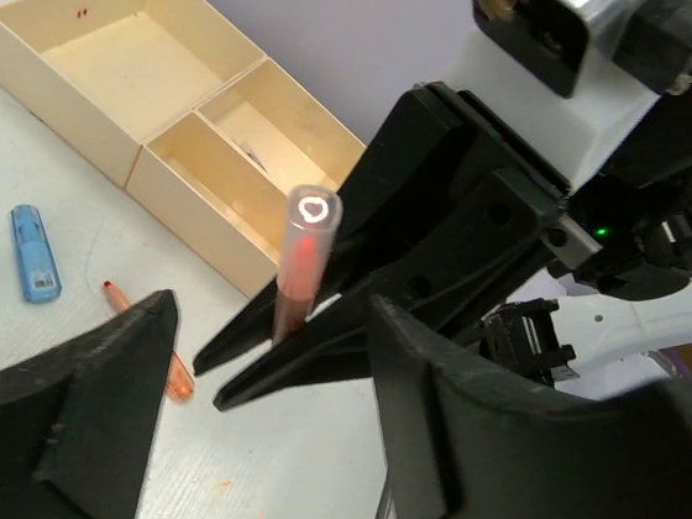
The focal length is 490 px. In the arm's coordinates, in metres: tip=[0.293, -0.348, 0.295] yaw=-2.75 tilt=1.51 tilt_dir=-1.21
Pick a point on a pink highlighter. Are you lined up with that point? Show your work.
Pink highlighter: pixel (314, 208)
Going straight down, the gripper lands at: (269, 304)
Offset right in the image ≈ -0.011 m, ignoring height (the point only appears right of the landing spot because of the viewpoint)
Offset up in the image ≈ 0.002 m
Image right, in the arm's axes = (cos(yaw), sin(yaw)) = (cos(-2.75), sin(-2.75)) = (-0.924, -0.382)
Image up, in the arm's axes = (-sin(yaw), cos(yaw)) = (0.382, -0.924)
Move = offset right * image right + offset up * image up = -0.011 * (-0.924, -0.382) + 0.002 * (0.382, -0.924) = (0.011, 0.002) m
Goal = tip + move = (0.293, -0.348) + (0.011, 0.002) = (0.304, -0.346) m
Length of the move = sqrt(0.011^2 + 0.002^2) = 0.011 m
Lined up (within 0.02 m)? 0.011 < 0.02, so yes
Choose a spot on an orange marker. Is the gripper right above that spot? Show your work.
Orange marker: pixel (179, 387)
Going straight down, the gripper lands at: (269, 304)
Offset right in the image ≈ 0.051 m, ignoring height (the point only appears left of the landing spot because of the viewpoint)
Offset up in the image ≈ 0.062 m, ignoring height (the point only appears below the landing spot because of the viewpoint)
Image right, in the arm's axes = (cos(yaw), sin(yaw)) = (cos(-2.75), sin(-2.75)) = (-0.924, -0.382)
Image up, in the arm's axes = (-sin(yaw), cos(yaw)) = (0.382, -0.924)
Move = offset right * image right + offset up * image up = 0.051 * (-0.924, -0.382) + 0.062 * (0.382, -0.924) = (-0.023, -0.077) m
Goal = tip + move = (0.293, -0.348) + (-0.023, -0.077) = (0.270, -0.425) m
Length of the move = sqrt((-0.023)^2 + (-0.077)^2) = 0.080 m
Lined up (within 0.02 m)? 0.080 >= 0.02, so no
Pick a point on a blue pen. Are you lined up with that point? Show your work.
Blue pen: pixel (40, 278)
Going straight down, the gripper lands at: (269, 304)
Offset right in the image ≈ -0.074 m
Offset up in the image ≈ 0.122 m
Image right, in the arm's axes = (cos(yaw), sin(yaw)) = (cos(-2.75), sin(-2.75)) = (-0.924, -0.382)
Image up, in the arm's axes = (-sin(yaw), cos(yaw)) = (0.382, -0.924)
Move = offset right * image right + offset up * image up = -0.074 * (-0.924, -0.382) + 0.122 * (0.382, -0.924) = (0.115, -0.084) m
Goal = tip + move = (0.293, -0.348) + (0.115, -0.084) = (0.408, -0.432) m
Length of the move = sqrt(0.115^2 + (-0.084)^2) = 0.142 m
Lined up (within 0.02 m)? 0.142 >= 0.02, so no
